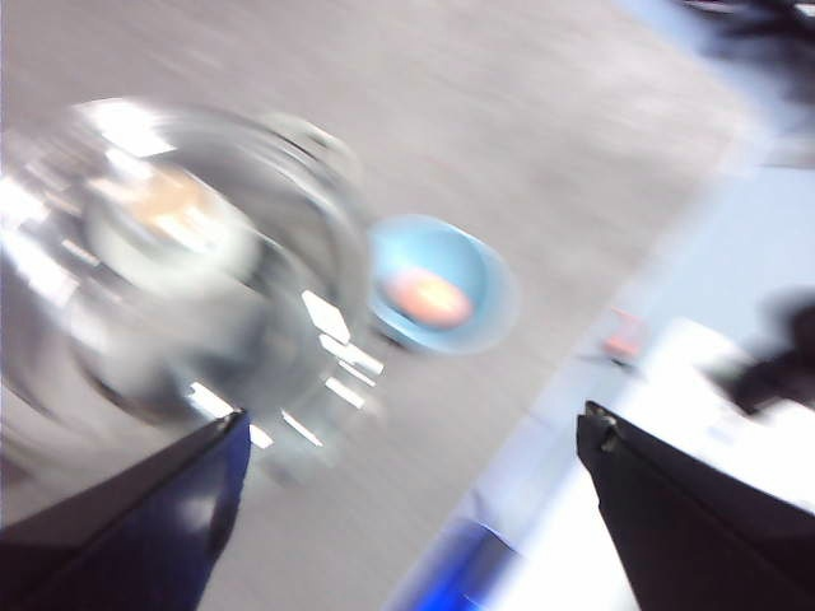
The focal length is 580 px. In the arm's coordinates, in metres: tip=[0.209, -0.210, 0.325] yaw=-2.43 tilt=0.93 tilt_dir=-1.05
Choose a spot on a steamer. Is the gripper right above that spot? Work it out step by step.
Steamer: pixel (192, 267)
Where the gripper would land: (306, 582)
Offset right in the picture ≈ -0.084 m
Offset up in the picture ≈ 0.129 m
Picture right, in the arm's axes = (cos(yaw), sin(yaw)) = (cos(-2.43), sin(-2.43)) = (-0.757, -0.653)
Picture up, in the arm's axes = (-sin(yaw), cos(yaw)) = (0.653, -0.757)
Move = offset right × picture right + offset up × picture up = -0.084 × (-0.757, -0.653) + 0.129 × (0.653, -0.757) = (0.148, -0.043) m
New position = tip + move = (0.209, -0.210) + (0.148, -0.043) = (0.357, -0.253) m
Length of the move = √(0.148² + (-0.043)²) = 0.154 m
Lined up (within 0.02 m)? 0.154 ≥ 0.02, so no
